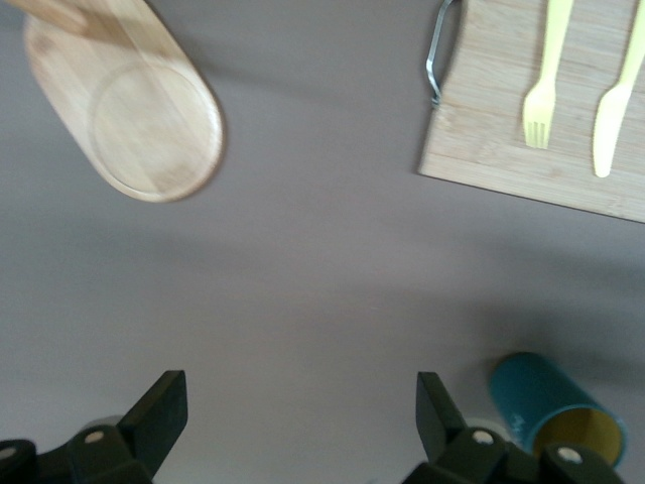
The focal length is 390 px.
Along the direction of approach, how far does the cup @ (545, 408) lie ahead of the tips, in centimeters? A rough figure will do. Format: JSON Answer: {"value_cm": 16}
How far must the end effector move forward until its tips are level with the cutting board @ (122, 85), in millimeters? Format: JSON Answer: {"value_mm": 219}
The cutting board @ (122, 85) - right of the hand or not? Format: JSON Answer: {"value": false}
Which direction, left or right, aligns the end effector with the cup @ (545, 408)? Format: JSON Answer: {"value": "right"}
